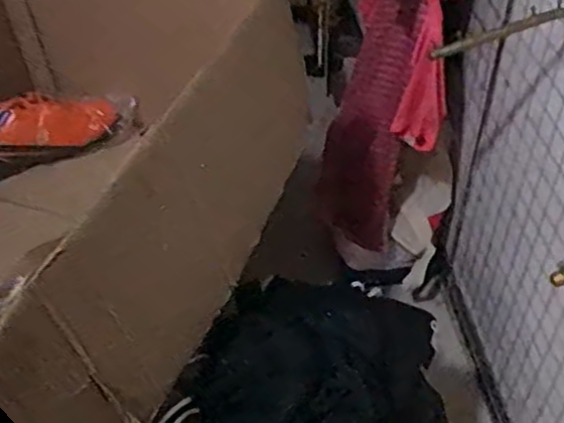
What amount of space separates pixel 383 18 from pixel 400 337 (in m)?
0.871

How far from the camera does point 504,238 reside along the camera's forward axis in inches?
56.91

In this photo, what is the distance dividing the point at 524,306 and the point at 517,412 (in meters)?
0.251

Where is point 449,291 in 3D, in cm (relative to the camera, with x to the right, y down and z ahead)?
(44.2, 21.1, 184.0)

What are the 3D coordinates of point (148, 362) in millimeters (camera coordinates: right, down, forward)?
(-159, 180, 835)

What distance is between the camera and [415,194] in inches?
67.67

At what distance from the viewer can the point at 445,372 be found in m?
1.744

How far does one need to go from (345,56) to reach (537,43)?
1300mm

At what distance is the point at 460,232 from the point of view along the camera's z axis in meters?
1.721

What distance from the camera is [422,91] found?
129.7 centimetres

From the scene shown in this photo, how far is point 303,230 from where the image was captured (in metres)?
1.726

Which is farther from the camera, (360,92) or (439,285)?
(439,285)

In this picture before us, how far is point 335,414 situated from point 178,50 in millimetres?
791

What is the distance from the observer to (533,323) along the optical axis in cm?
138.8

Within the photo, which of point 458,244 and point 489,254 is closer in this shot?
point 489,254

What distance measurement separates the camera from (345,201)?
166.1 cm

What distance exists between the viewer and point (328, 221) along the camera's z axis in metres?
1.696

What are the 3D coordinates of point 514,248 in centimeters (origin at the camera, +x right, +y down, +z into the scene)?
(47.2, 7.5, 141.8)

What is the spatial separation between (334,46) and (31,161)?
4.996ft

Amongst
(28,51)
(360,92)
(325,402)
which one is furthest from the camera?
(360,92)

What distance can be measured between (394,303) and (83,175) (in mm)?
556

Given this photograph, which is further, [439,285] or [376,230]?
[439,285]

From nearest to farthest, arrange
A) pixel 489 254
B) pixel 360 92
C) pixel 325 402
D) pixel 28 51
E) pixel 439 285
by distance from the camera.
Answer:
pixel 325 402 → pixel 28 51 → pixel 489 254 → pixel 360 92 → pixel 439 285
